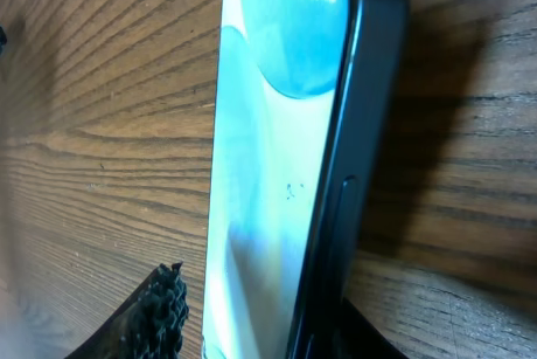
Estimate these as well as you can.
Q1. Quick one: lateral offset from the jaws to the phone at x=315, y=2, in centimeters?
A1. Right by 1.2 cm.

